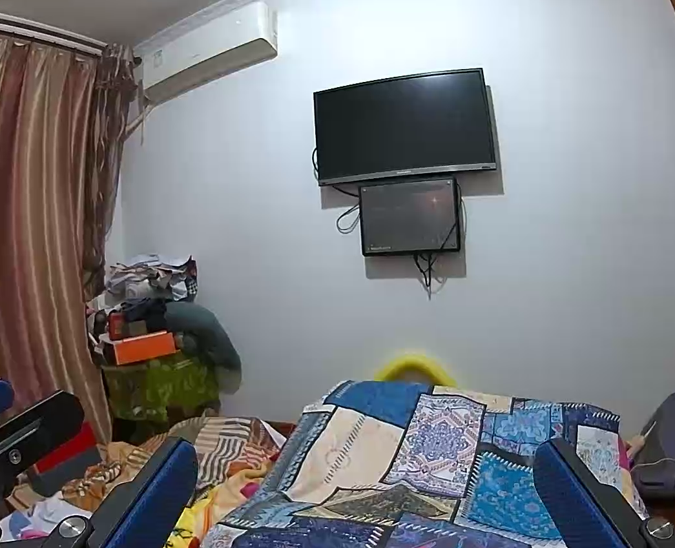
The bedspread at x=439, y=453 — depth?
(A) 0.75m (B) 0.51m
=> A
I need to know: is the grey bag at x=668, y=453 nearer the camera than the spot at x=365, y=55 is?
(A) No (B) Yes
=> B
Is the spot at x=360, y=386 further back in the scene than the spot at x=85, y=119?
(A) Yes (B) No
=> B
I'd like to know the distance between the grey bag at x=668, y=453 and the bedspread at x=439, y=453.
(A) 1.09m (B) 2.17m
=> A
